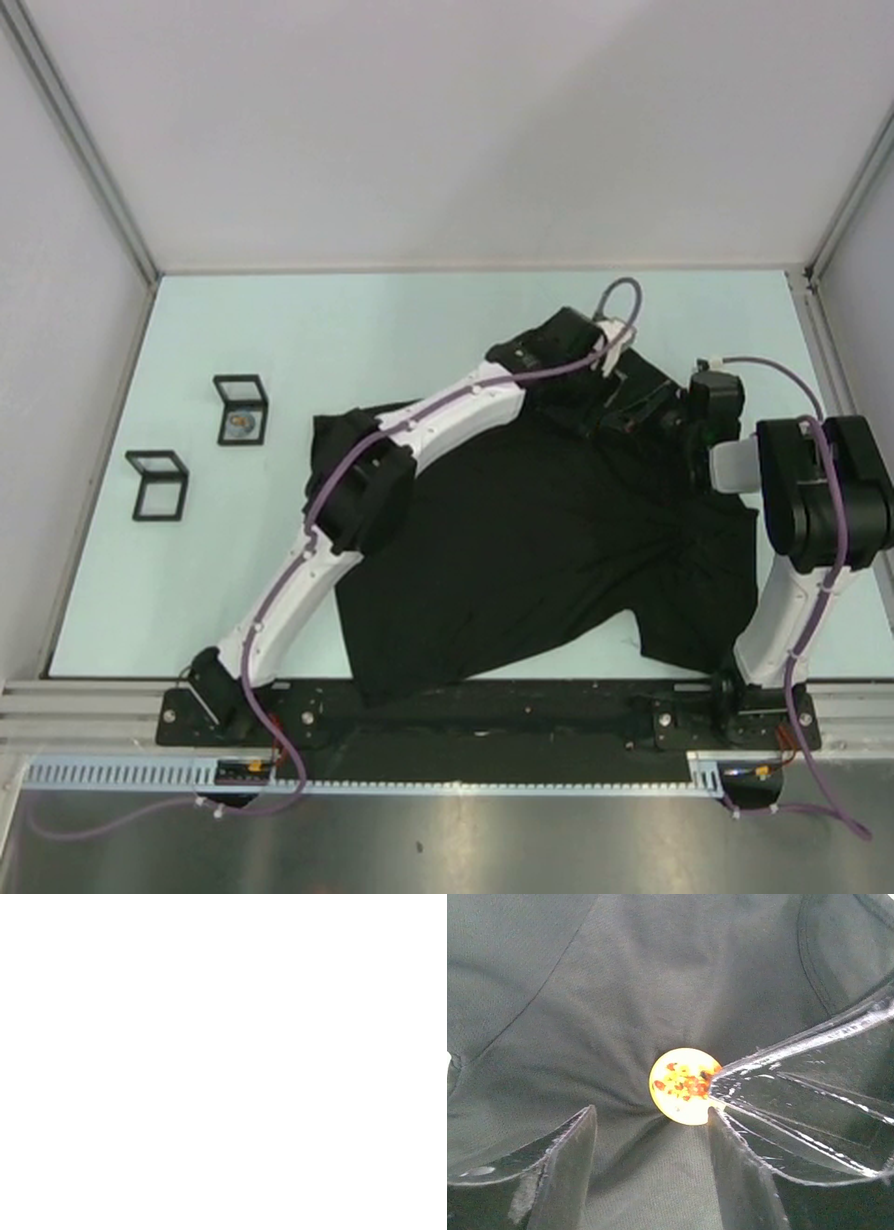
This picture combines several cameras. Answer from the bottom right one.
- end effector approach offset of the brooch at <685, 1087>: 2.2 cm.
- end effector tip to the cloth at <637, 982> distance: 7.0 cm.
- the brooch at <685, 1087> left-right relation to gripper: Right.
